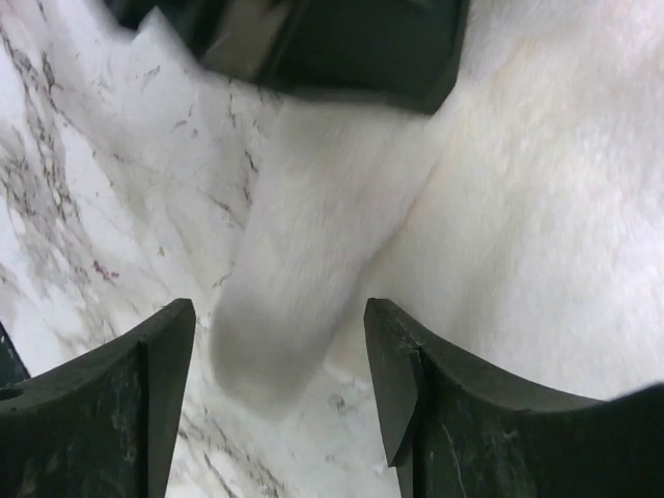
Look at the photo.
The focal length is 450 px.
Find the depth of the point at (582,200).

14.2 cm

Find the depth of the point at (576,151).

14.0 cm

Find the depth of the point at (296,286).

16.9 cm

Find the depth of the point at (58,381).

7.7 cm

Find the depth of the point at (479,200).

14.9 cm

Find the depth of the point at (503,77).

14.2 cm

